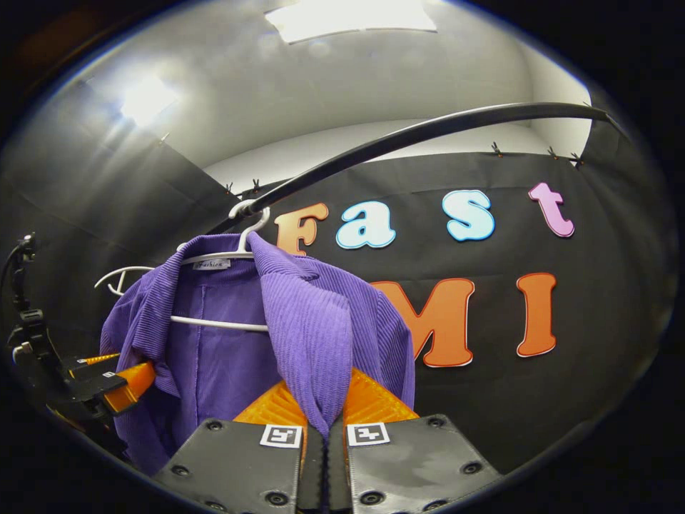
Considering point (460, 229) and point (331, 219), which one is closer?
point (460, 229)

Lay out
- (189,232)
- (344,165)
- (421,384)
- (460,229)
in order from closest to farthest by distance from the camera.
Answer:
(344,165) < (421,384) < (460,229) < (189,232)

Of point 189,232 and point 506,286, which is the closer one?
point 506,286

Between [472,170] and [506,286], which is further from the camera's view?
[472,170]

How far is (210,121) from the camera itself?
1.620 meters

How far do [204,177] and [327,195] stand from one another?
0.712 metres

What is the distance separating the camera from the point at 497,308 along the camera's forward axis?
2.019 ft

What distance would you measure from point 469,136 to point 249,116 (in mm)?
2012

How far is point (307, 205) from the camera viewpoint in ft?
3.650

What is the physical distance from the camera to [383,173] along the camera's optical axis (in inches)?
40.41

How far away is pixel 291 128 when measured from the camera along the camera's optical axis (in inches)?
75.18

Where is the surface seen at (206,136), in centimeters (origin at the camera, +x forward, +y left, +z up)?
(182.0, 142.3, 150.2)

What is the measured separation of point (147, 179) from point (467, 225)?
137.7cm

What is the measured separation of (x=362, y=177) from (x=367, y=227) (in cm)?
33.7

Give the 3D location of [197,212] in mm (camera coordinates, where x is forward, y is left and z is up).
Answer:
(988, 743, 270)

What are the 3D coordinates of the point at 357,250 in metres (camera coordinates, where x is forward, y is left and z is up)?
(0.899, -0.058, 0.030)

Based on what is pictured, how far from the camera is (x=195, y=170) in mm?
974

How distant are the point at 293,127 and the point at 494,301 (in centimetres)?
226.9

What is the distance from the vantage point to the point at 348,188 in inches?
41.82

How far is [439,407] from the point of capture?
543 mm

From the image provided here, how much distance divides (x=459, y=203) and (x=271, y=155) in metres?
1.905

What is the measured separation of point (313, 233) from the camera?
1014mm

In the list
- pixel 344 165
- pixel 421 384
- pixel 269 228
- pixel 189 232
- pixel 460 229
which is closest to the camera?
pixel 344 165
